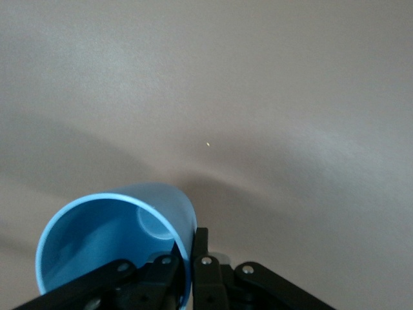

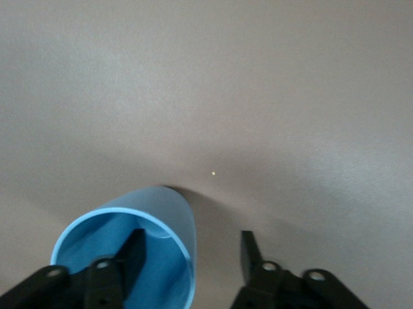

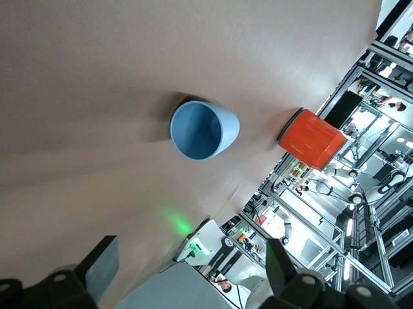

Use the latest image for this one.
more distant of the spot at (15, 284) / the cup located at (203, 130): cup located at (203, 130)
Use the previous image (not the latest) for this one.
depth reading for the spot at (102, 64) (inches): 8.8
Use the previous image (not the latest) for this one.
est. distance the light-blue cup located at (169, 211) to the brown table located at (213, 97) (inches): 4.6
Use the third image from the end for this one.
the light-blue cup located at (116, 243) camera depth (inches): 7.4
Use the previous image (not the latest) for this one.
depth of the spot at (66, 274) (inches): 4.2
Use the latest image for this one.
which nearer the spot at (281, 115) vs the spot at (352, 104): spot at (281, 115)
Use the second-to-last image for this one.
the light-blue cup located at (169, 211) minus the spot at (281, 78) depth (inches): -2.8
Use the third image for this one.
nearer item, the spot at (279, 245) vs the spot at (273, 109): spot at (279, 245)
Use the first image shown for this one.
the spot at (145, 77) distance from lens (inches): 10.2
